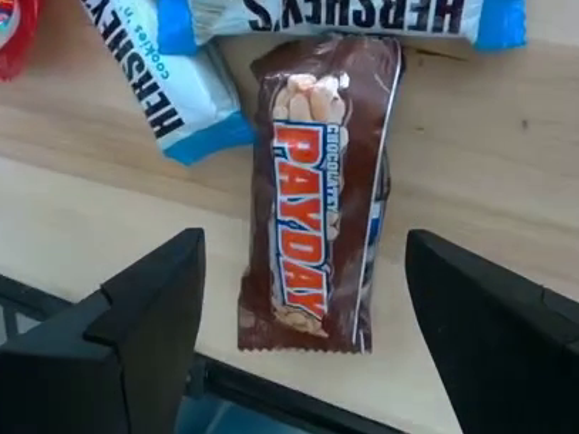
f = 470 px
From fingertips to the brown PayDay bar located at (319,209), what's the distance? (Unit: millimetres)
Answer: approx. 13 mm
